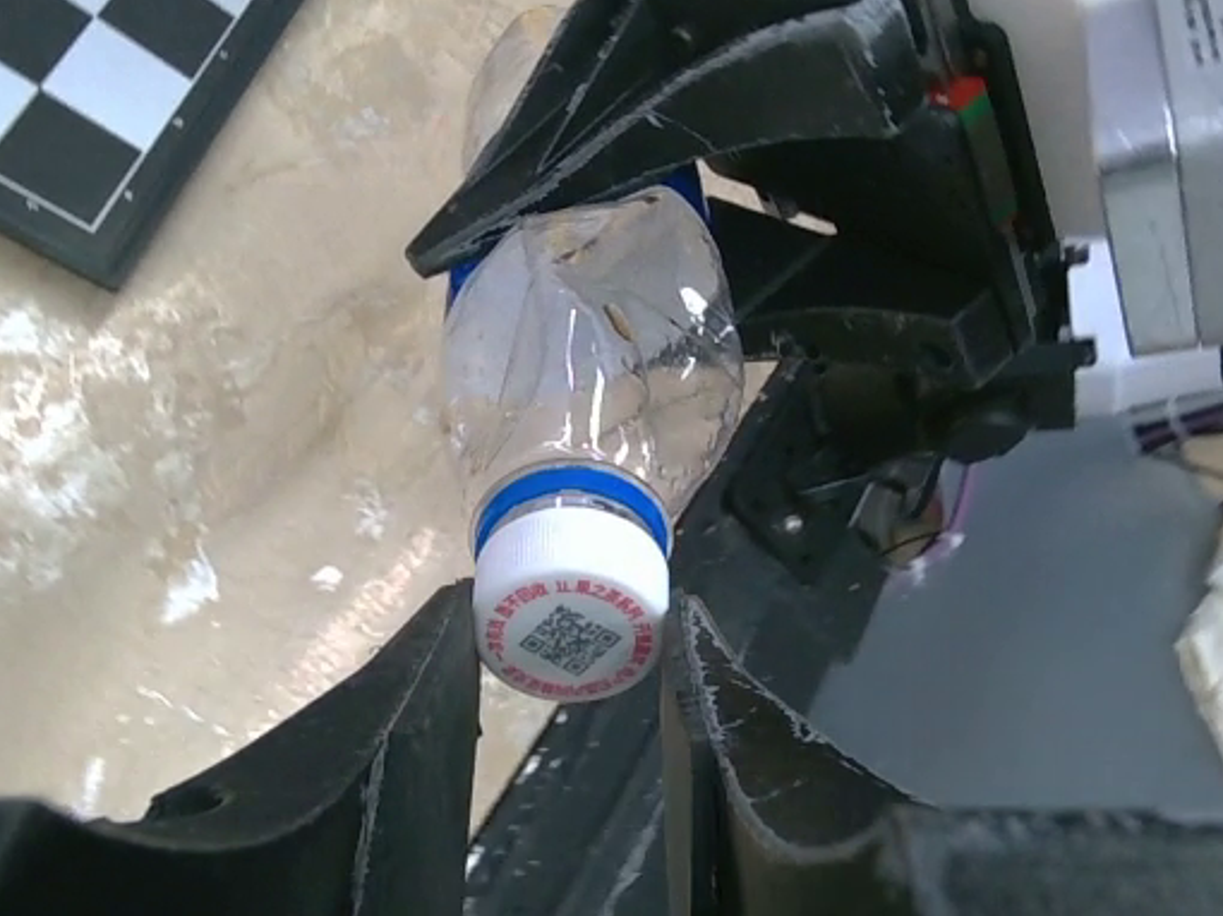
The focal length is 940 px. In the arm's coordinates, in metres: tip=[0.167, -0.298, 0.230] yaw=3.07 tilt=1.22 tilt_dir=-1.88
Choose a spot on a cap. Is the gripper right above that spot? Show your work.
Cap: pixel (569, 595)
Going straight down, the gripper lands at: (241, 680)
Offset right in the image ~ -0.008 m, after correcting for the viewing angle (in raw pixels, the point is right of the landing spot)
Offset up in the image ~ -0.001 m
Image right, in the arm's axes = (cos(yaw), sin(yaw)) = (cos(3.07), sin(3.07)) = (-0.997, 0.072)
Image up, in the arm's axes = (-sin(yaw), cos(yaw)) = (-0.072, -0.997)
Move = offset right * image right + offset up * image up = -0.008 * (-0.997, 0.072) + (-0.001) * (-0.072, -0.997) = (0.008, 0.000) m
New position = tip + move = (0.167, -0.298) + (0.008, 0.000) = (0.175, -0.298) m
Length of the move = sqrt(0.008**2 + 0.000**2) = 0.008 m
Lined up (within 0.02 m)? 0.008 < 0.02, so yes
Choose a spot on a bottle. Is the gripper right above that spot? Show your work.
Bottle: pixel (591, 334)
Going straight down, the gripper lands at: (241, 680)
Offset right in the image ~ 0.002 m
Offset up in the image ~ 0.046 m
Image right, in the arm's axes = (cos(yaw), sin(yaw)) = (cos(3.07), sin(3.07)) = (-0.997, 0.072)
Image up, in the arm's axes = (-sin(yaw), cos(yaw)) = (-0.072, -0.997)
Move = offset right * image right + offset up * image up = 0.002 * (-0.997, 0.072) + 0.046 * (-0.072, -0.997) = (-0.005, -0.046) m
New position = tip + move = (0.167, -0.298) + (-0.005, -0.046) = (0.162, -0.344) m
Length of the move = sqrt((-0.005)**2 + (-0.046)**2) = 0.046 m
Lined up (within 0.02 m)? 0.046 >= 0.02, so no
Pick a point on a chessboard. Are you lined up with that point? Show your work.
Chessboard: pixel (80, 20)
Going straight down, the gripper lands at: (241, 680)
Offset right in the image ~ -0.087 m
Offset up in the image ~ 0.215 m
Image right, in the arm's axes = (cos(yaw), sin(yaw)) = (cos(3.07), sin(3.07)) = (-0.997, 0.072)
Image up, in the arm's axes = (-sin(yaw), cos(yaw)) = (-0.072, -0.997)
Move = offset right * image right + offset up * image up = -0.087 * (-0.997, 0.072) + 0.215 * (-0.072, -0.997) = (0.071, -0.221) m
New position = tip + move = (0.167, -0.298) + (0.071, -0.221) = (0.238, -0.519) m
Length of the move = sqrt(0.071**2 + (-0.221)**2) = 0.232 m
Lined up (within 0.02 m)? 0.232 >= 0.02, so no
